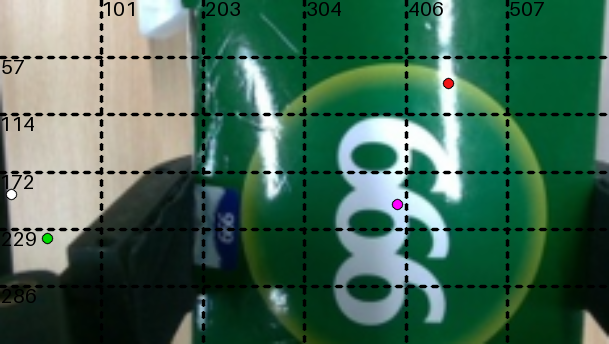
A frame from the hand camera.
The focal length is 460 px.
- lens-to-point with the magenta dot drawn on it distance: 79mm
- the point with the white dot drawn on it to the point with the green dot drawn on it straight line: 32mm
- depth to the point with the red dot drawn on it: 75mm
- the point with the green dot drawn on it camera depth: 273mm
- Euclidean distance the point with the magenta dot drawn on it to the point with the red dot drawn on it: 22mm
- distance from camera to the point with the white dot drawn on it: 273mm
